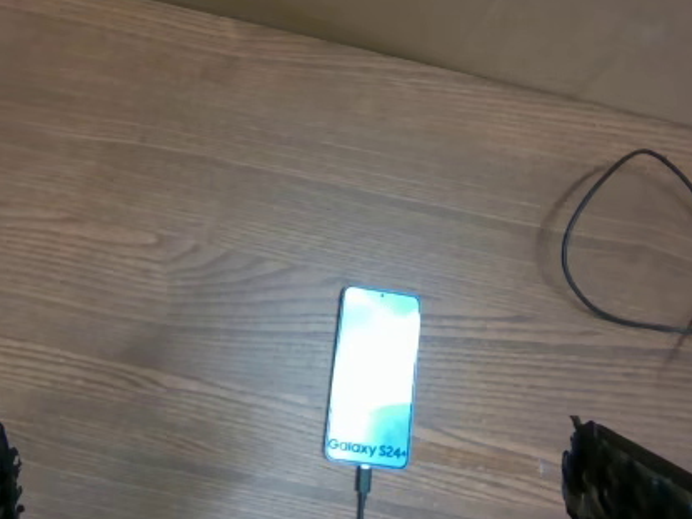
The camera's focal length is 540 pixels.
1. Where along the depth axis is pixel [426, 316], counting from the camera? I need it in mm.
533
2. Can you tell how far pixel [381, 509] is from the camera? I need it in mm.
479
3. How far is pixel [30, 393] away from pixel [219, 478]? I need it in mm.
179
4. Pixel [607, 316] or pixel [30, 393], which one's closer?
pixel [30, 393]
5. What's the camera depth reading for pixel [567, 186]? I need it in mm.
604
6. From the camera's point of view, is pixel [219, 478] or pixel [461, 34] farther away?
pixel [461, 34]
